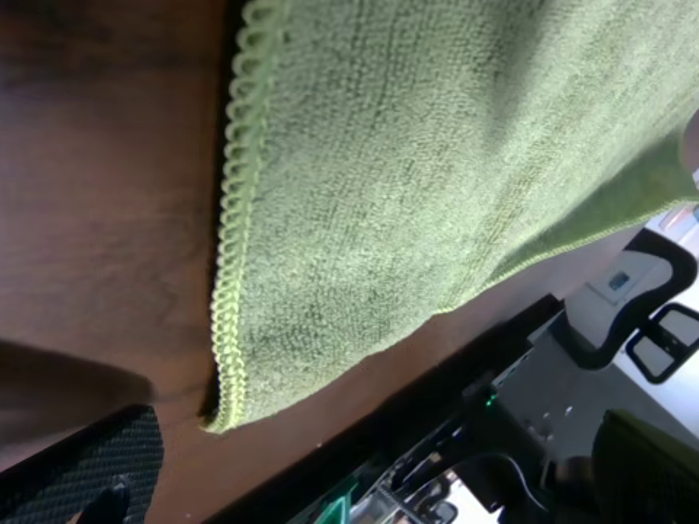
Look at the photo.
Prompt: depth of point (77, 457)
I need it in millimetres. No need to be exact.
Response: approx. 74 mm

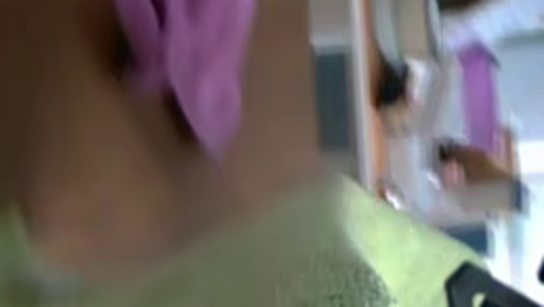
Prompt: depth of point (87, 74)
I need it in millimetres. No need to be exact.
Response: approx. 458 mm

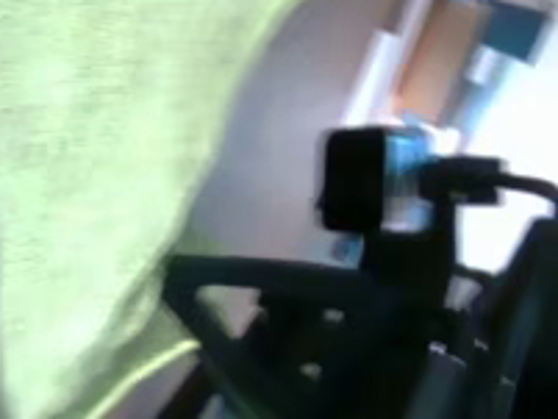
Prompt: depth of point (545, 20)
I need it in millimetres. No need to be exact.
Response: approx. 1678 mm

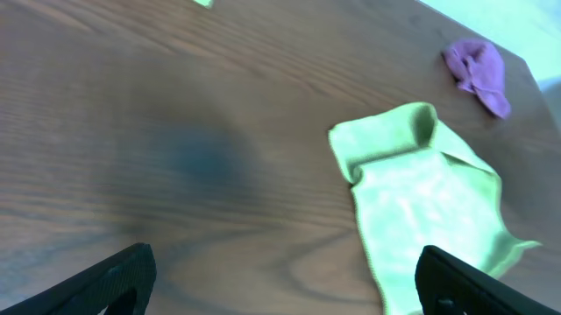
Prompt: depth of point (98, 125)
I need it in millimetres. No need to be exact.
Response: approx. 239 mm

